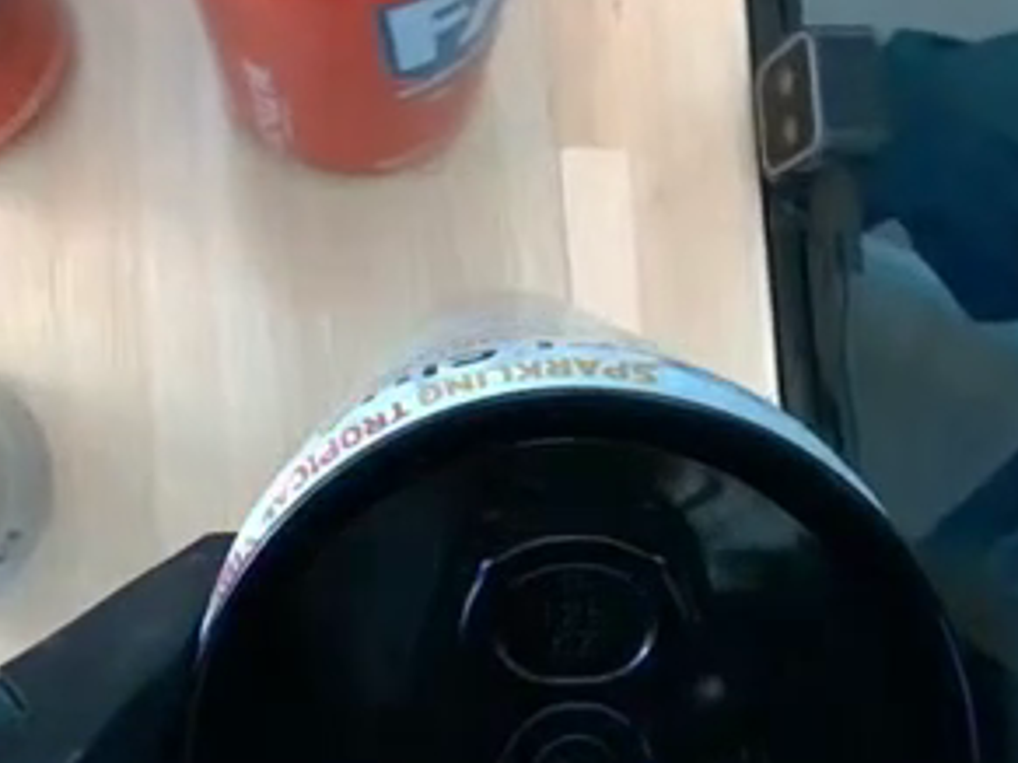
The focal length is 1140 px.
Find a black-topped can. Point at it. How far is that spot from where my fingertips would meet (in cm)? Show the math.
Where the fingertips would meet: at (546, 589), depth ~ 11.0 cm
Black-topped can: at (585, 743), depth ~ 7.9 cm
Ahead = object depth - fingertip depth = 7.9 - 11.0 = -3.1 cm
Right of the fingertips ~ 0.0 cm
Down from the fingertips ~ 0.5 cm
Straight-line distance = sqrt(ahead**2 + right**2 + down**2) = sqrt((-3.1)**2 + 0.0**2 + 0.5**2) = 3.1 cm
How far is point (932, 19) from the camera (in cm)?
132.6
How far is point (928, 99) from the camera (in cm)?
78.0
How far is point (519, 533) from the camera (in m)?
0.08
